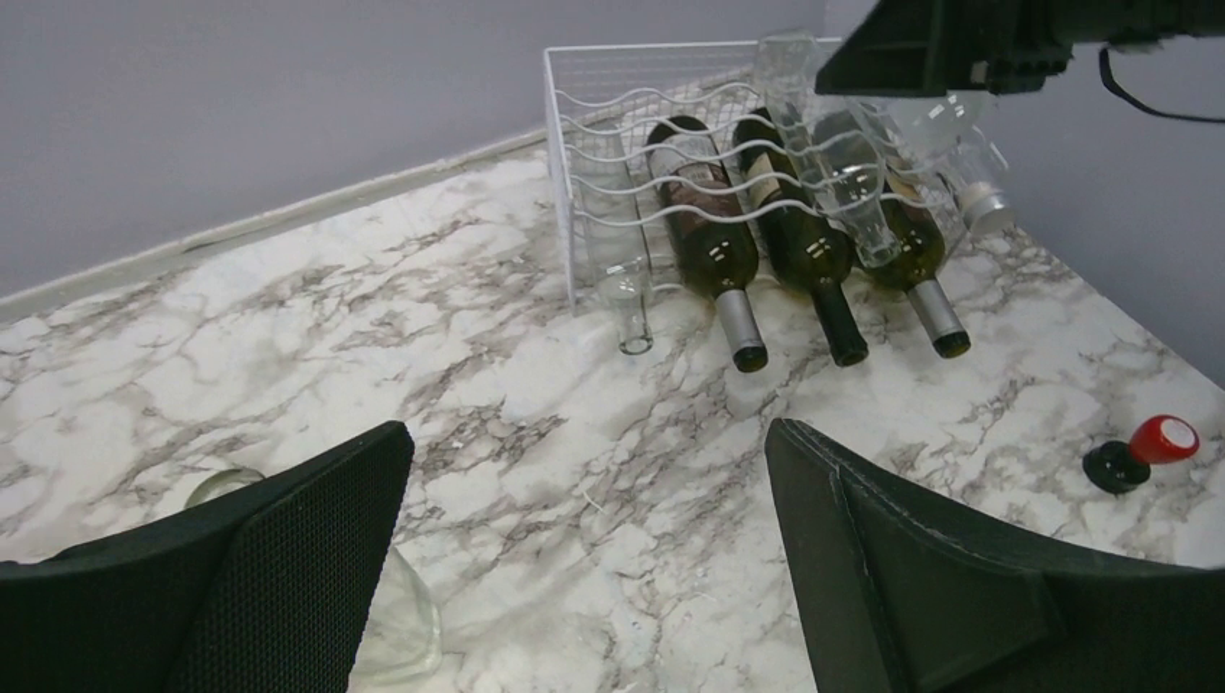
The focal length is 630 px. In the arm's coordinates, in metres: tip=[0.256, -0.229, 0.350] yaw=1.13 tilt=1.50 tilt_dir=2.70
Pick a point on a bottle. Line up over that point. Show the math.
Bottle: at (712, 244)
Going straight down, the gripper lands at: (578, 675)
Error right in the picture ≈ 0.108 m
Error up in the picture ≈ 0.332 m
Picture right, in the arm's axes = (cos(yaw), sin(yaw)) = (cos(1.13), sin(1.13)) = (0.427, 0.904)
Picture up, in the arm's axes = (-sin(yaw), cos(yaw)) = (-0.904, 0.427)
Move = error right × picture right + error up × picture up = 0.108 × (0.427, 0.904) + 0.332 × (-0.904, 0.427) = (-0.254, 0.239) m
Target = tip + move = (0.256, -0.229) + (-0.254, 0.239) = (0.002, 0.010) m
Distance to move = √((-0.254)² + 0.239²) = 0.349 m
Lined up to begin with (within 0.02 m)? 0.349 ≥ 0.02, so no
